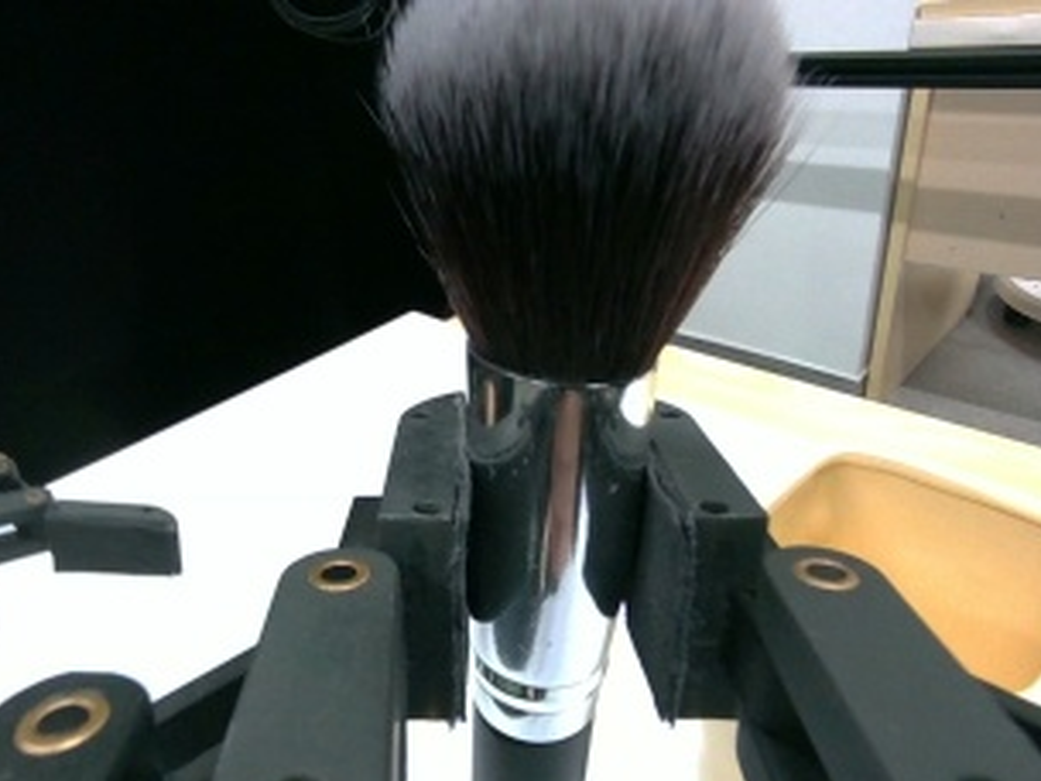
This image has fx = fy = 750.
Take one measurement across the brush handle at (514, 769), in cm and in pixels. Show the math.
Physical size ≈ 1.9 cm
Edges: (472, 768), (585, 773)
Size in pixels = √((585 − 472)² + (773 − 768)²) = 113 px
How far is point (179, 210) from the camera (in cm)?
128.8
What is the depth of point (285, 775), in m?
0.048
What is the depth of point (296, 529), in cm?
40.6
